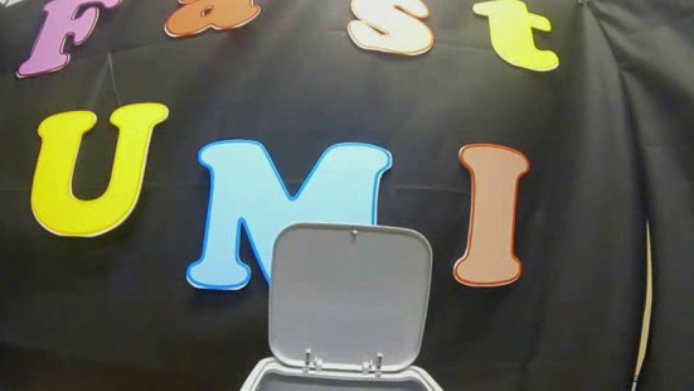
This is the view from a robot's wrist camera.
Operator: Has the point at x=100, y=381 got more than 110 cm of space between it and the camera? Answer in JSON.
Robot: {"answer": false}
Operator: Work out how far the point at x=343, y=157 is from the camera's viewpoint. Give it in centimeters. Answer in JSON.
Robot: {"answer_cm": 70.7}
Operator: What's the 3D distance the point at x=474, y=68 to the point at x=316, y=139? Give it in centimeters. Answer in JSON.
Robot: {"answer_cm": 38.7}
Operator: So how far away from us is the point at x=474, y=68 in this picture? Give it in centimeters. Answer in JSON.
Robot: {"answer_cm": 79.3}
Operator: Where along the depth axis is the point at x=474, y=252, counting from the camera? Give it in centimeters. Answer in JSON.
Robot: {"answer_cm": 70.4}
Operator: The point at x=316, y=139 — depth? Give it in centimeters. Answer in JSON.
Robot: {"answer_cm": 71.8}
Operator: Say how far the point at x=474, y=252 is from the point at x=343, y=206. Give it in centimeters. Answer in JSON.
Robot: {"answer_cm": 25.9}
